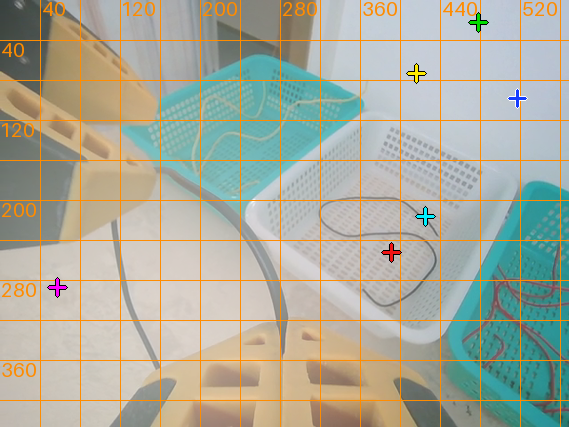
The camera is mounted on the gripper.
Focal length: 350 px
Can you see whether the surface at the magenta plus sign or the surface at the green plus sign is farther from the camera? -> the surface at the green plus sign
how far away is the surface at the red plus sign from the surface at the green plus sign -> 38.2 centimeters
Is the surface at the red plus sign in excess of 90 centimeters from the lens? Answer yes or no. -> no
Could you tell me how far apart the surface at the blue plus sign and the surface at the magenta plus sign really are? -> 74.2 centimeters
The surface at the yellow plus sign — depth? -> 64.7 centimeters
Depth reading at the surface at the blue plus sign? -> 56.0 centimeters
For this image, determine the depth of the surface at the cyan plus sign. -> 58.6 centimeters
